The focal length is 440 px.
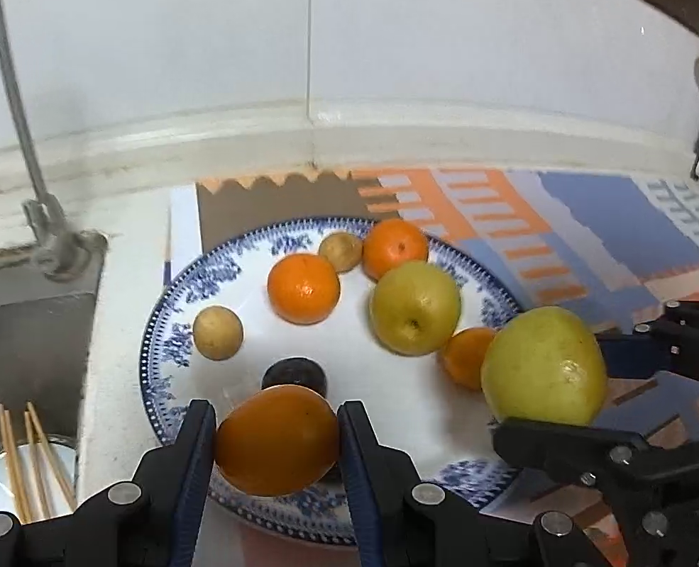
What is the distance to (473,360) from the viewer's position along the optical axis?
0.208 meters

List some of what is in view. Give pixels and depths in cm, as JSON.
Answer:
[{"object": "orange fruit", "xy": [278, 443], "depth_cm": 9.9}, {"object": "blue-and-white plate", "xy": [167, 345], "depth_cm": 21.0}]

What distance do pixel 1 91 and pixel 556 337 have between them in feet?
1.365

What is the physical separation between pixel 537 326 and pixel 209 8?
1.054 feet

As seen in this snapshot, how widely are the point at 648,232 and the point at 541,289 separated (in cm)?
22.5

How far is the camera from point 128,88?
30.2 centimetres

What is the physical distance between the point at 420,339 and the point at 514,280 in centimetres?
12.4

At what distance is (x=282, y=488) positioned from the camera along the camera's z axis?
0.103m

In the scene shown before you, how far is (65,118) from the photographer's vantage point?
29.6cm

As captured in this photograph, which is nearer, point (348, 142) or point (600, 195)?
point (348, 142)

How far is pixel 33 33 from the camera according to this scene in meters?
0.236

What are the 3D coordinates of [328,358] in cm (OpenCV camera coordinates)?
(-1.1, 4.0, 22.7)

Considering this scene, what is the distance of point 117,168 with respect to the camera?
0.330 metres

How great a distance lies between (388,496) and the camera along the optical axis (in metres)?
0.075

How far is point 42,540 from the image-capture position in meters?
0.053

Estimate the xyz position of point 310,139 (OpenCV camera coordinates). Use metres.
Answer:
(-0.032, -0.130, 0.378)

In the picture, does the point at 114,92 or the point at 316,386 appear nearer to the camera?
the point at 316,386

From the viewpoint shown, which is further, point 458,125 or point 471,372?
point 458,125
